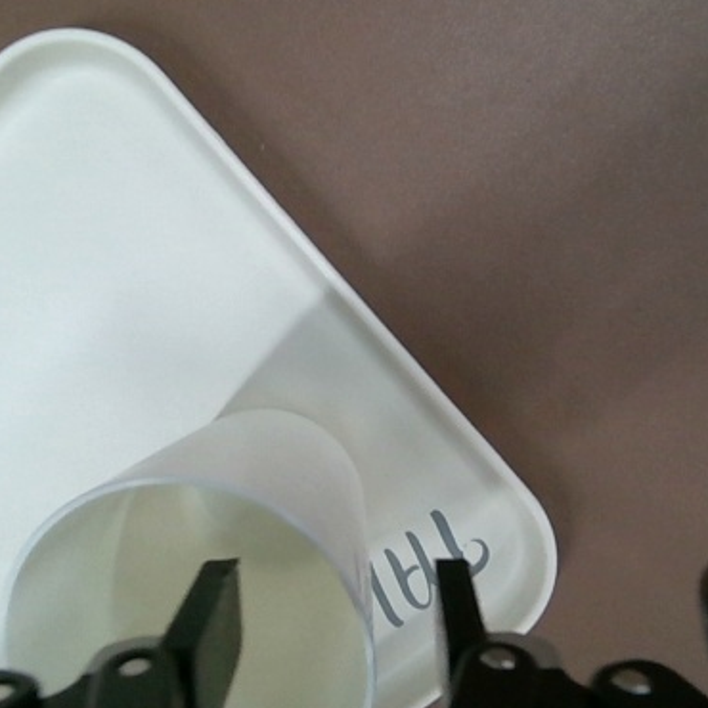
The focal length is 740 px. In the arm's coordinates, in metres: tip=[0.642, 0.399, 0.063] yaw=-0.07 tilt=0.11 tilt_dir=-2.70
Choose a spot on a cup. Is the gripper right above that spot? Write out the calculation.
Cup: pixel (257, 490)
Spot straight below the gripper: (352, 530)
Gap right in the picture ≈ -0.015 m
Gap up in the picture ≈ 0.026 m
Picture right, in the arm's axes = (cos(yaw), sin(yaw)) = (cos(-0.07), sin(-0.07)) = (0.998, -0.070)
Picture up, in the arm's axes = (-sin(yaw), cos(yaw)) = (0.070, 0.998)
Move = gap right * picture right + gap up * picture up = -0.015 * (0.998, -0.070) + 0.026 * (0.070, 0.998) = (-0.013, 0.027) m
Target = tip + move = (0.642, 0.399) + (-0.013, 0.027) = (0.629, 0.426) m
Length of the move = sqrt((-0.013)^2 + 0.027^2) = 0.030 m
Lined up (within 0.02 m)? 0.030 >= 0.02, so no
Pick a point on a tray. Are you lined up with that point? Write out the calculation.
Tray: pixel (66, 284)
Spot straight below the gripper: (352, 530)
Gap right in the picture ≈ -0.088 m
Gap up in the picture ≈ 0.064 m
Picture right, in the arm's axes = (cos(yaw), sin(yaw)) = (cos(-0.07), sin(-0.07)) = (0.998, -0.070)
Picture up, in the arm's axes = (-sin(yaw), cos(yaw)) = (0.070, 0.998)
Move = gap right * picture right + gap up * picture up = -0.088 * (0.998, -0.070) + 0.064 * (0.070, 0.998) = (-0.083, 0.070) m
Target = tip + move = (0.642, 0.399) + (-0.083, 0.070) = (0.559, 0.469) m
Length of the move = sqrt((-0.083)^2 + 0.070^2) = 0.109 m
Lined up (within 0.02 m)? 0.109 >= 0.02, so no
